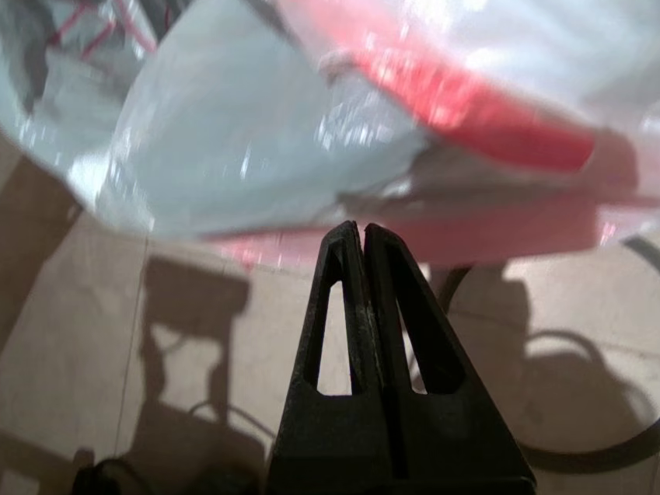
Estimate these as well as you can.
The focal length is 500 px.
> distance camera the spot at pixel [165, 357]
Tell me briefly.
The depth of the spot at pixel [165, 357] is 635 millimeters.
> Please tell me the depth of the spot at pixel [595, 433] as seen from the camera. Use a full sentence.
The z-distance from the camera to the spot at pixel [595, 433] is 495 millimeters.
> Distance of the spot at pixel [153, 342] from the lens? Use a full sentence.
Along the camera's viewing axis, the spot at pixel [153, 342] is 641 millimeters out.
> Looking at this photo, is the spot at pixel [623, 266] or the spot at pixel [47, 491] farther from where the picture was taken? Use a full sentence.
Comparing how far the spot at pixel [623, 266] and the spot at pixel [47, 491] are from the camera, the farther is the spot at pixel [47, 491].
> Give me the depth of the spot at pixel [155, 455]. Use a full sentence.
The estimated depth of the spot at pixel [155, 455] from the camera is 639 millimeters.
